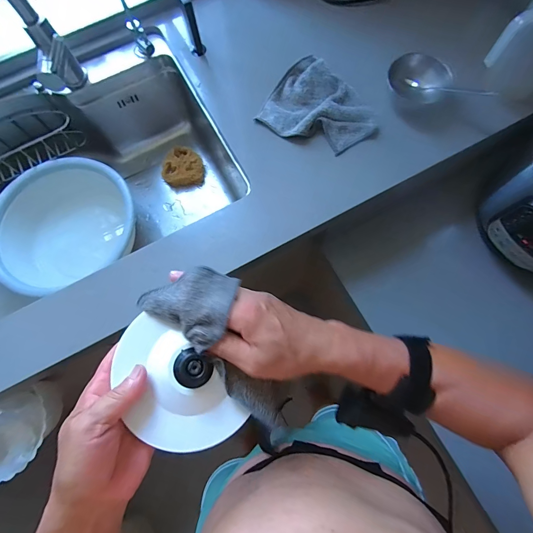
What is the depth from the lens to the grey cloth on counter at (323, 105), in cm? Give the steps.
Opposite edges: (288, 70), (375, 134)
Actual size parallel to the image plane ≈ 20.0 cm
Size in the image = √((375 − 288)² + (134 − 70)²) = 108 px
Focal length ≈ 310 px
Depth = focal length × actual size ÷ size in the image = 310 × 20.0 ÷ 108 = 57.4 cm
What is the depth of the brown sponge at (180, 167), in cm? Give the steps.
Opposite edges: (161, 168), (205, 168)
Actual size parallel to the image plane ≈ 11.0 cm
Size in the image = 205 − 161 = 44 px
Depth = focal length × actual size ÷ size in the image = 310 × 11.0 ÷ 44 = 77.5 cm
